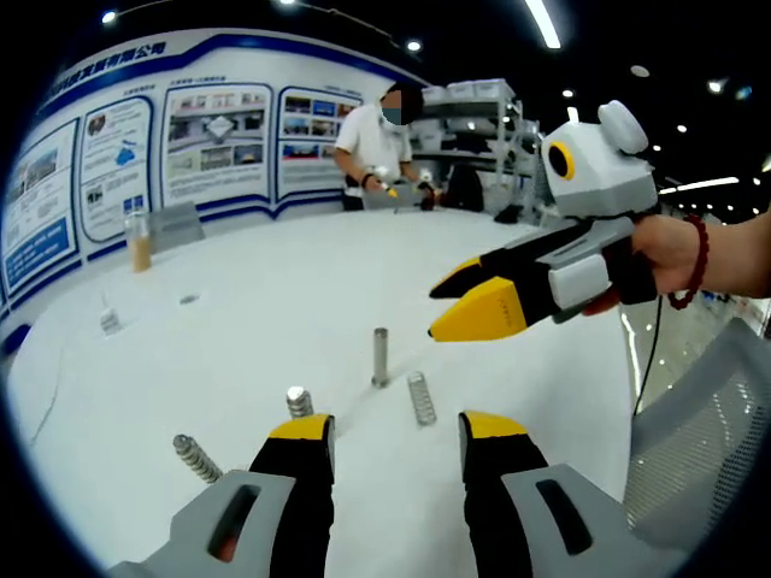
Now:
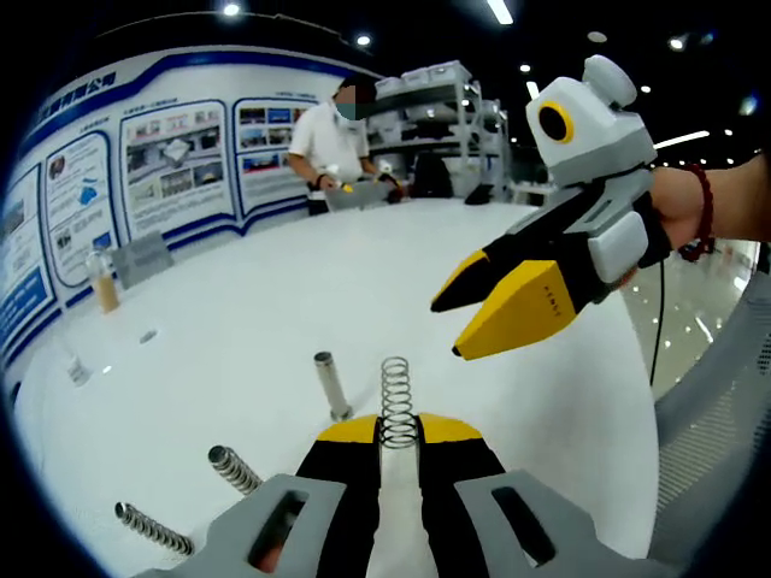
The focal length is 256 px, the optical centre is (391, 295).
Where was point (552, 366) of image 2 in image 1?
[549, 371]
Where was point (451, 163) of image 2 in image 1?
[485, 177]
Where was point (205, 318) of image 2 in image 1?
[250, 291]
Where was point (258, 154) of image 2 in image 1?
[299, 143]
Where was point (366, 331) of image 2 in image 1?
[401, 322]
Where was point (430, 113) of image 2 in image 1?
[471, 126]
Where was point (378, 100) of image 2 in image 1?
[424, 108]
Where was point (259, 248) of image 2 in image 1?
[298, 235]
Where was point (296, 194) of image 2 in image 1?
[332, 187]
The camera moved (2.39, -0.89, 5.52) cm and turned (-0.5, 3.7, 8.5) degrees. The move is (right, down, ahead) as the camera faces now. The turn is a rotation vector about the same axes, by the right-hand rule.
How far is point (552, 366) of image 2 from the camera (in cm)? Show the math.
In image 1: (549, 371)
Lens distortion: too large to triangulate
Estimated depth ~ 19.6 cm
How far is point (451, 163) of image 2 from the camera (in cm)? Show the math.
In image 1: (485, 177)
Lens distortion: too large to triangulate
Estimated depth ~ 286.8 cm
